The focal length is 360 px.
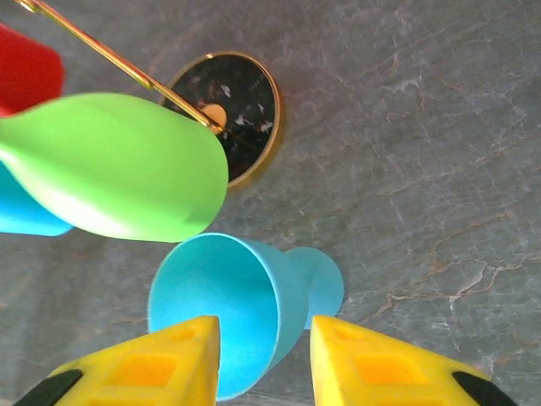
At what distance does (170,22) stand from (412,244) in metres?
0.393

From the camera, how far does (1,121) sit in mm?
138

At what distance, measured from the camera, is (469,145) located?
0.303 m

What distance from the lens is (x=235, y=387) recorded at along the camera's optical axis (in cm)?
18.4

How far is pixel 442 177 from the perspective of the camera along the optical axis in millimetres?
308

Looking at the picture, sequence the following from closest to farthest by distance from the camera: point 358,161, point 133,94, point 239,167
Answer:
point 358,161, point 239,167, point 133,94

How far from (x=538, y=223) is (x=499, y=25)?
171 millimetres

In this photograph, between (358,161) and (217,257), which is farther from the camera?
(358,161)

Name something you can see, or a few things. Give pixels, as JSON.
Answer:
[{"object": "teal wine glass", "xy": [244, 312]}]

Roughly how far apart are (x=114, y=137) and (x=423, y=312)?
0.270 metres

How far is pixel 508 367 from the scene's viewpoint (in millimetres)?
274

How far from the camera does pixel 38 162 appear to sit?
14.3 cm

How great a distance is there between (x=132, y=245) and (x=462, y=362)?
355 millimetres

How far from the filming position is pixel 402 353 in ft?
0.233

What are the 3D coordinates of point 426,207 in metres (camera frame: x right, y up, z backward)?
(0.134, -0.004, -0.310)

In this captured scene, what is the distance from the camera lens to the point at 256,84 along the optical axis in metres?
0.368

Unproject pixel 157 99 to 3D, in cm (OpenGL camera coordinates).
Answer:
(-14.1, 13.0, -44.5)
